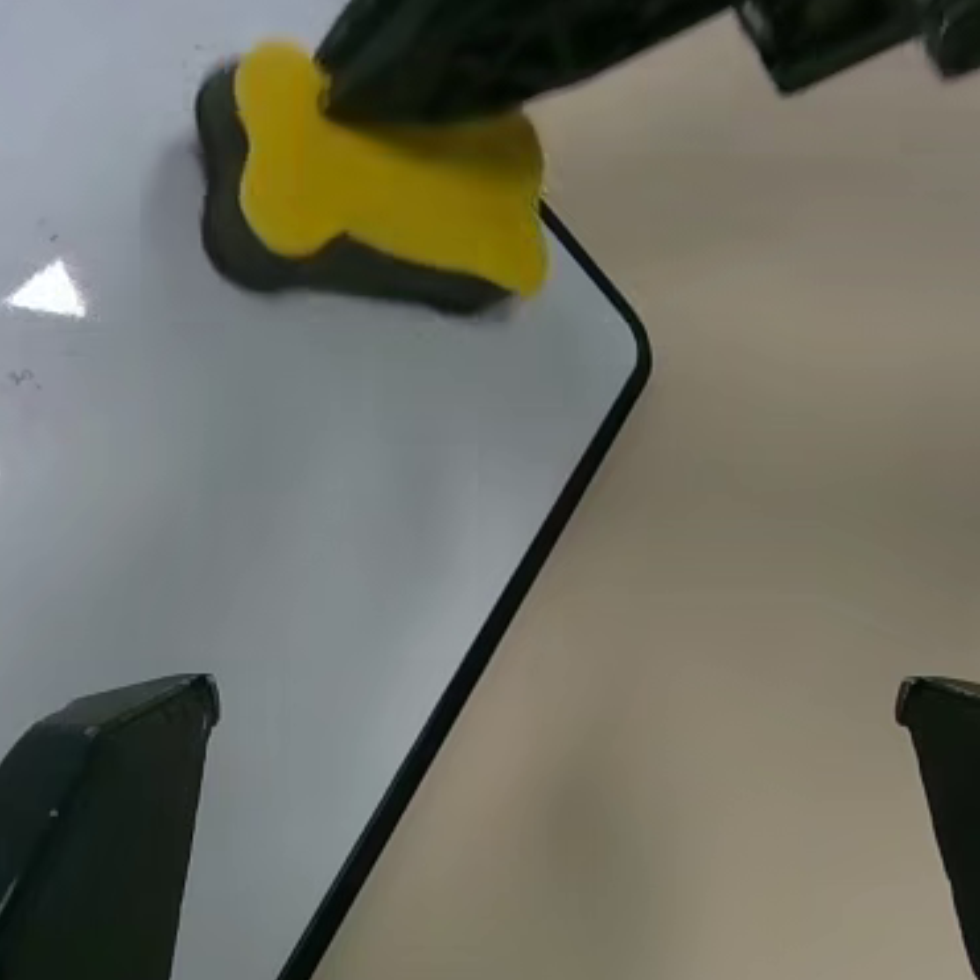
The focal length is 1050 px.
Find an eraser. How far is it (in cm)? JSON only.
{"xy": [389, 183], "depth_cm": 17.5}
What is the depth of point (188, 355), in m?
0.180
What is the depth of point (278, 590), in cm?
17.9
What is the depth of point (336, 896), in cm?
17.1
